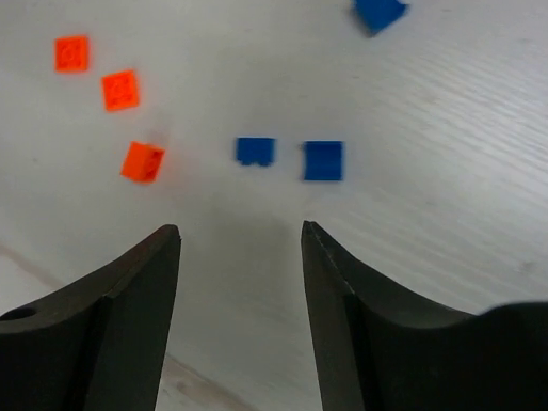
If you cut out the orange lego seen at (71, 49) and the blue lego seen at (379, 6) and pasted them in a row keeping their left-to-right order, which would be leftmost, the orange lego seen at (71, 49) or the blue lego seen at (379, 6)?
the orange lego

On which side should I place a label so it stays clear of the blue lego seen at (379, 6), right or left?
left

In a left-right flipped copy of this image, is the orange lego seen at (71, 49) to the right or left of the gripper?
right

